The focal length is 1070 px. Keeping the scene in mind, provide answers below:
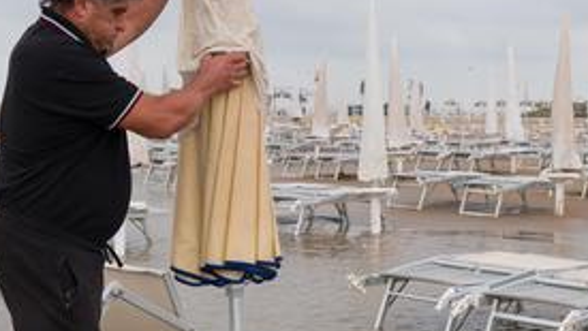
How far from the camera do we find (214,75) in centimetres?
332

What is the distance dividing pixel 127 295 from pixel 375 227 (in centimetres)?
838

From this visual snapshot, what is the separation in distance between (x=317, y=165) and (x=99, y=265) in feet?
56.9

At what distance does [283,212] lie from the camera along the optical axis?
1294cm

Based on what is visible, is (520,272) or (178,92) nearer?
(178,92)

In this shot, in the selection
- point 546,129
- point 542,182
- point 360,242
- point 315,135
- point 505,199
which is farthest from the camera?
point 546,129

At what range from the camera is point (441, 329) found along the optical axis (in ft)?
23.2

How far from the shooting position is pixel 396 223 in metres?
13.5

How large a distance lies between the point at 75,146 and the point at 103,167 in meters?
0.12

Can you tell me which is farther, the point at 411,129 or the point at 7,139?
the point at 411,129

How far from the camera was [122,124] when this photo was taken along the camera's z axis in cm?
307

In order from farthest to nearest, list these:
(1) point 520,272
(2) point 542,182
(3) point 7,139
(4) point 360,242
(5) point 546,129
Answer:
(5) point 546,129 → (2) point 542,182 → (4) point 360,242 → (1) point 520,272 → (3) point 7,139

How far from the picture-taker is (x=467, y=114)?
73.7 m

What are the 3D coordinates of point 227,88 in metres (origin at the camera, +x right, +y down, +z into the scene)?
(-0.21, -0.24, 3.38)

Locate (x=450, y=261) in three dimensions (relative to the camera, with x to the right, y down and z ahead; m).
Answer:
(1.06, 0.66, 7.29)

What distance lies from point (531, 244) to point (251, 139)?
853 cm

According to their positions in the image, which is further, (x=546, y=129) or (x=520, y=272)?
(x=546, y=129)

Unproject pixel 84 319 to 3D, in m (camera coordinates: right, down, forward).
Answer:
(-0.63, 0.46, 3.16)

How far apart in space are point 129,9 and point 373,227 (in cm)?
926

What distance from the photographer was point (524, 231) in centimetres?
1271

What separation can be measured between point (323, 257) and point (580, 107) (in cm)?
7089

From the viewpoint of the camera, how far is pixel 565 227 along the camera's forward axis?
13212 millimetres

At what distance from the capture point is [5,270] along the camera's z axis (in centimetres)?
317
